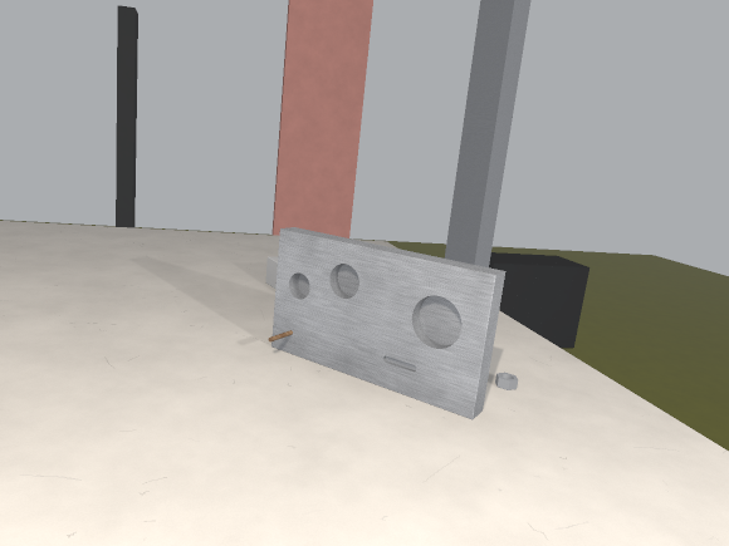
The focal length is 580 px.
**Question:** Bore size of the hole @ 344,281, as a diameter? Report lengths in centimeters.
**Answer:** 2.9 cm

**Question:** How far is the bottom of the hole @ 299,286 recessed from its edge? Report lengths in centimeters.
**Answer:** 1.3 cm

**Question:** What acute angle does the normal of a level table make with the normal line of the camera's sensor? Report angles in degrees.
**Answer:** 77°

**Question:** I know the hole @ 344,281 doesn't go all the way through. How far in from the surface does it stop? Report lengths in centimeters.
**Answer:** 1.1 cm

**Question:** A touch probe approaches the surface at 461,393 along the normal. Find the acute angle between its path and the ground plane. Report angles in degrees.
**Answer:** 0°

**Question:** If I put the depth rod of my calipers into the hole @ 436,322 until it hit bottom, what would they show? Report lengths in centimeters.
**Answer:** 1.2 cm

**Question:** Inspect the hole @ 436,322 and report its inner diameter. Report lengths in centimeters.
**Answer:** 4.0 cm

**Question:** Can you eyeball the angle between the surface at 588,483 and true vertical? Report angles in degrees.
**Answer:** 90°

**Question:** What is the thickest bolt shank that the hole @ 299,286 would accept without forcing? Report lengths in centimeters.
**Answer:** 2.3 cm

